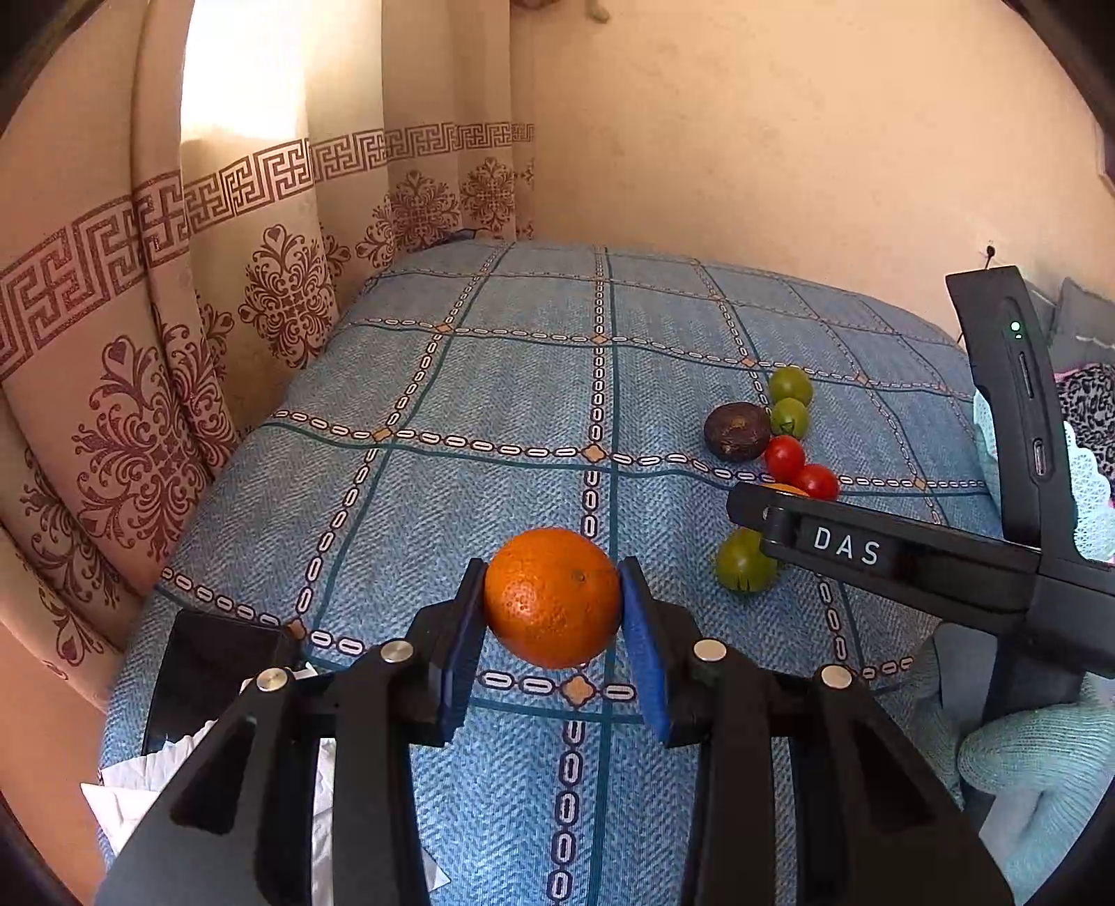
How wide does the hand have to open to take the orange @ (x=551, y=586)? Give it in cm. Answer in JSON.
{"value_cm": 3.4}
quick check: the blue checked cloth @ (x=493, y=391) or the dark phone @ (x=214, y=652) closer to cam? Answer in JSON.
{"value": "dark phone"}
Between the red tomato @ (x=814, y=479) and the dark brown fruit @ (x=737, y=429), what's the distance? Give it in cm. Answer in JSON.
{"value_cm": 5.5}
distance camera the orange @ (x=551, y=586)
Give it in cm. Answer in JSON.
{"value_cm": 10.0}
